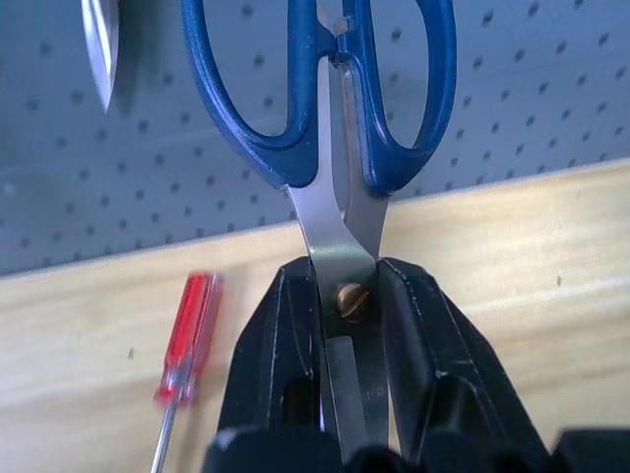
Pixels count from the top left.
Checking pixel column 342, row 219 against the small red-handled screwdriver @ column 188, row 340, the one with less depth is pixel column 342, row 219.
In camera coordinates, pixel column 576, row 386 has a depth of 0.205 m.
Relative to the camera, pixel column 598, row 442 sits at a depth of 0.048 m.
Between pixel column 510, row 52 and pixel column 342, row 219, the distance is 0.188 m.
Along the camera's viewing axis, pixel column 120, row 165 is 0.245 m out.
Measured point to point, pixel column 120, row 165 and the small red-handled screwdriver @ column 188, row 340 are 0.120 m apart.
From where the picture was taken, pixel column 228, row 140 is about 0.093 m away.
